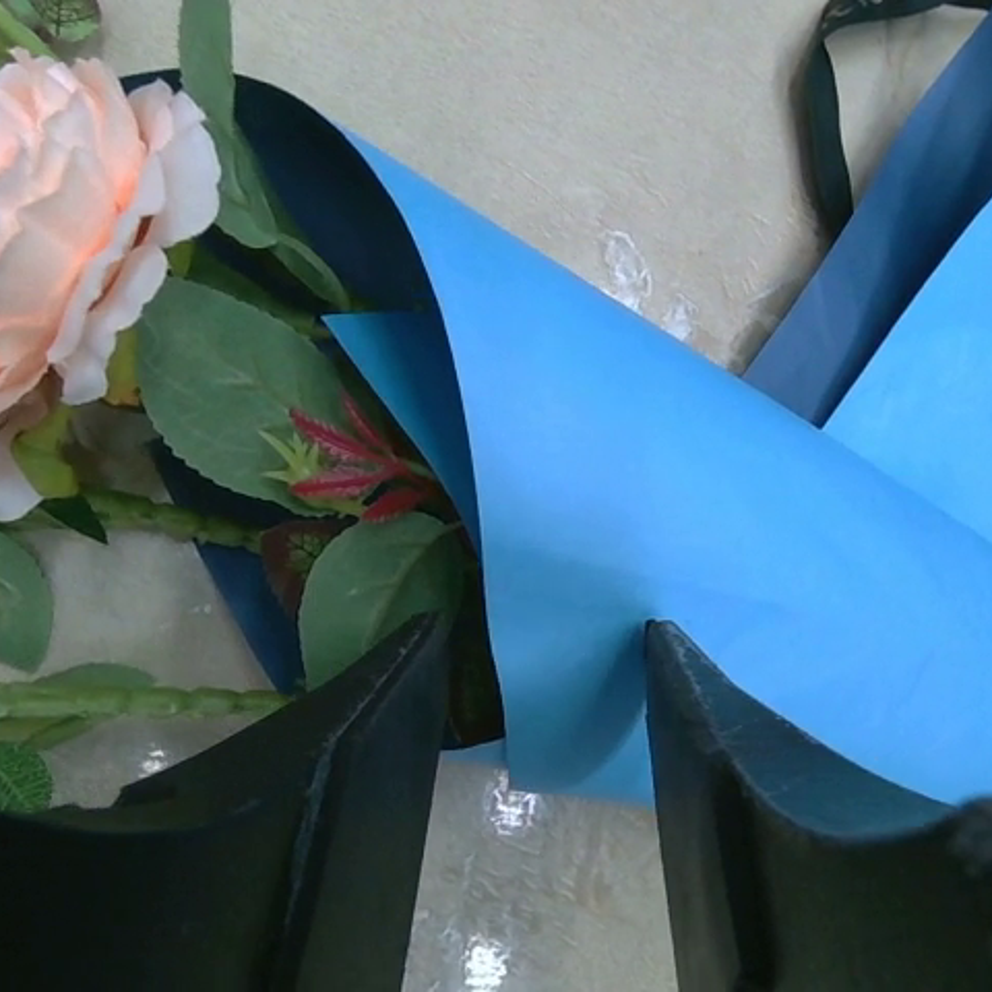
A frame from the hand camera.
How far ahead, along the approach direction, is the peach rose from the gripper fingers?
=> 2.1 centimetres.
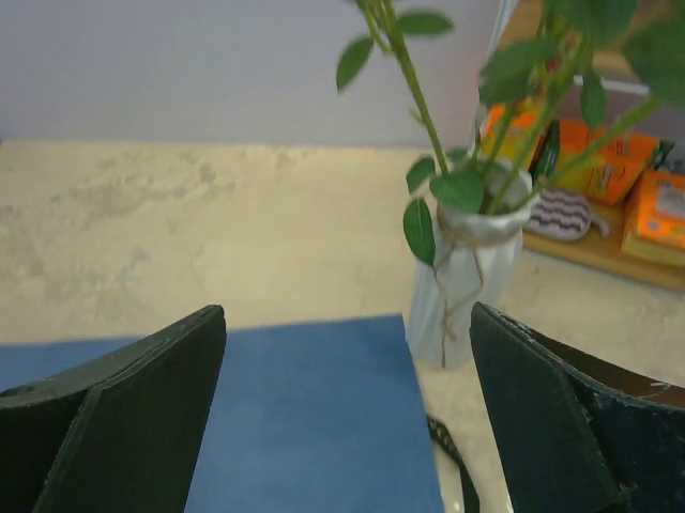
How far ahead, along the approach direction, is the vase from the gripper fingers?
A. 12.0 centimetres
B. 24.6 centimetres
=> A
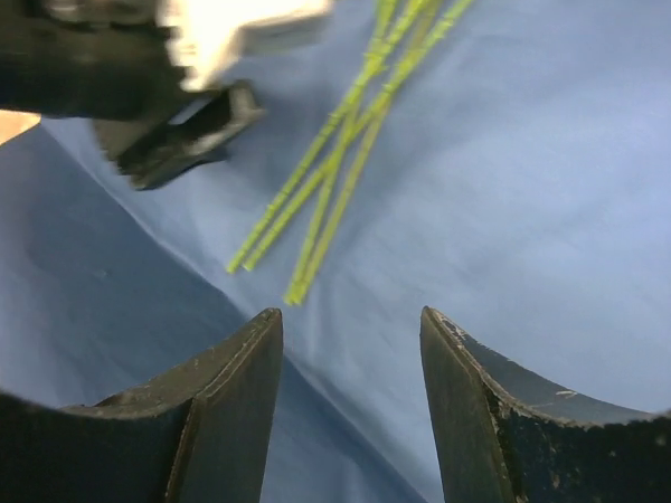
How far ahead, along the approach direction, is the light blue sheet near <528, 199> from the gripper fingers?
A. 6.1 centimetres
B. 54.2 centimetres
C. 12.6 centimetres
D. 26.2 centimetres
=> C
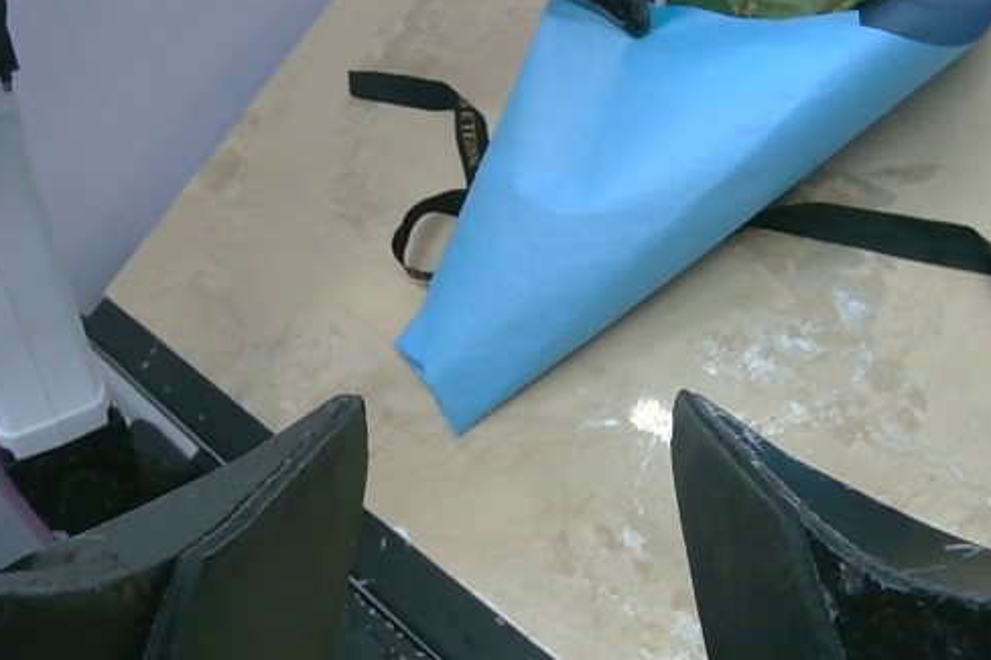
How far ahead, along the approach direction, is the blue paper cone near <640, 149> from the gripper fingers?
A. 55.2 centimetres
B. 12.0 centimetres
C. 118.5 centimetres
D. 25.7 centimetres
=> D
